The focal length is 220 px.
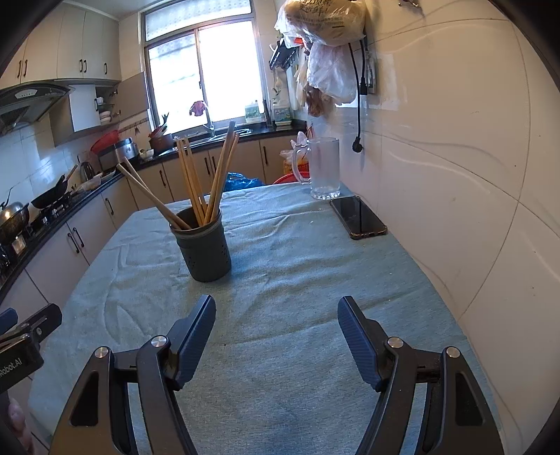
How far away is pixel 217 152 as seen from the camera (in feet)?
4.522

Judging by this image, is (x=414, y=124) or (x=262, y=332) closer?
(x=262, y=332)

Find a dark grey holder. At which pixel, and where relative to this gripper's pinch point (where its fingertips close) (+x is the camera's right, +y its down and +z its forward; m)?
(205, 250), offset (-0.102, -0.023, 0.166)

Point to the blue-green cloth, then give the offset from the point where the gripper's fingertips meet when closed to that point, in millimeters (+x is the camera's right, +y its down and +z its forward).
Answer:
(298, 266), offset (33, 3, 208)

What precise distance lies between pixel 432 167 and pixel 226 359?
0.510 meters

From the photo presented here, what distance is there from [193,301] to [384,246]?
1.087 feet

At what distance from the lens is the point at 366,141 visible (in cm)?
61.4

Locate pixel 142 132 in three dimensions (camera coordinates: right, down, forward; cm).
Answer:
(-130.4, -107.0, 160.0)

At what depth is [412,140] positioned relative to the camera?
1.289 ft

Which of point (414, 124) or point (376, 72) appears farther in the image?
point (376, 72)

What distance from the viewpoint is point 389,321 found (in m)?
0.228

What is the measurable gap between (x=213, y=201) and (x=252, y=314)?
0.173 meters

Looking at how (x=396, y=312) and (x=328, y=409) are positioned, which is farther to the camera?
(x=396, y=312)

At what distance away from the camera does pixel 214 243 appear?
11.81 inches

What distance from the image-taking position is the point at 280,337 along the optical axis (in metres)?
0.236

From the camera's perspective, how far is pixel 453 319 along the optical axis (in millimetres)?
202

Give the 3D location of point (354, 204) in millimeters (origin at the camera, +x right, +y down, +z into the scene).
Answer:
(180, -87, 470)

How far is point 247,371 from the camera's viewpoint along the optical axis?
20.2cm

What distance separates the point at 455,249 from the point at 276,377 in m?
0.408

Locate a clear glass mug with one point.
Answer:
[324,168]

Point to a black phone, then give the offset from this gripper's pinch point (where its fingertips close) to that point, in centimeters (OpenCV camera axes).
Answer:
(359,217), offset (17.1, -8.7, 29.2)
